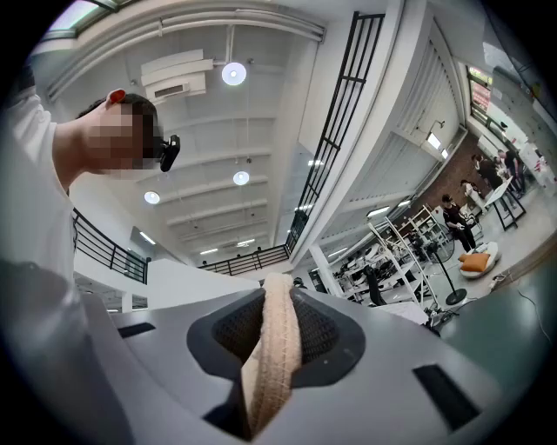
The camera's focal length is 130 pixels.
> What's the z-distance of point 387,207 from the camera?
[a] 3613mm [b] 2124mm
[a] 3613mm
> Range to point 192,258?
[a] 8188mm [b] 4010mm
[a] 8188mm
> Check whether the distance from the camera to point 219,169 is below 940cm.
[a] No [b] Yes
[b] Yes
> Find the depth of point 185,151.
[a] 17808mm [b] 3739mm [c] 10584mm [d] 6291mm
[b] 3739mm
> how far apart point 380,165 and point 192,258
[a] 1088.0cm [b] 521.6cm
[a] 1088.0cm
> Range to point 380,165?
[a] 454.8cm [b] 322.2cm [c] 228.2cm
[c] 228.2cm
